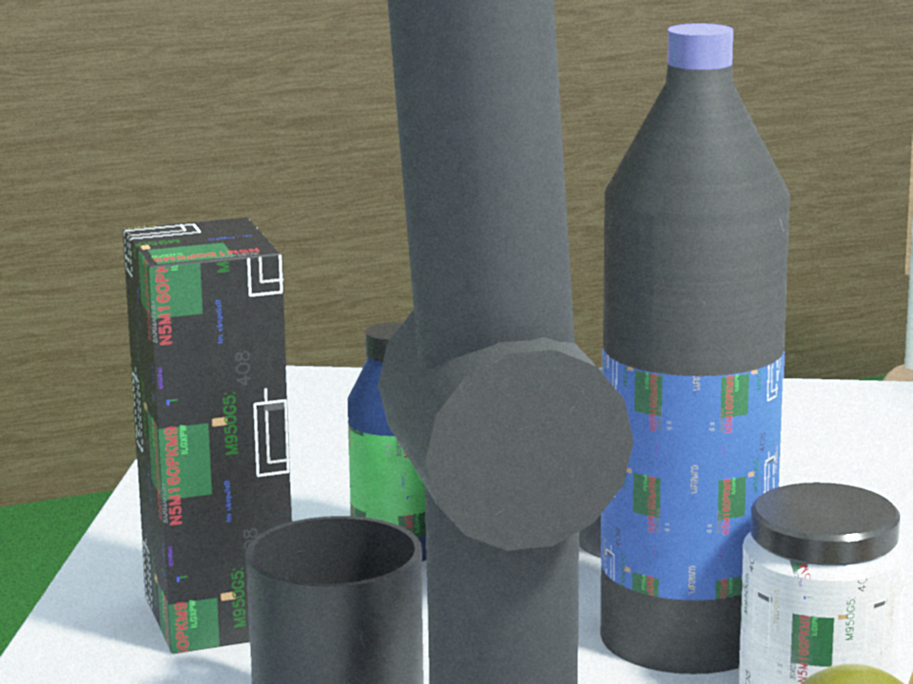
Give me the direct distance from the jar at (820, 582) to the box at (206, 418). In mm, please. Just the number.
306
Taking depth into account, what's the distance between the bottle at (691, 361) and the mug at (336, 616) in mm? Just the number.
209
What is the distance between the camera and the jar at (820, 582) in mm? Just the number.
1001
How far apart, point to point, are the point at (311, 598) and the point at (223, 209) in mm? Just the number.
2692
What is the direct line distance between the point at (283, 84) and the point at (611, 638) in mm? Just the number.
2572
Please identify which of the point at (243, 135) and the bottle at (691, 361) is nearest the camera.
bottle at (691, 361)
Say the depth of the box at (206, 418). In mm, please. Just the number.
1079
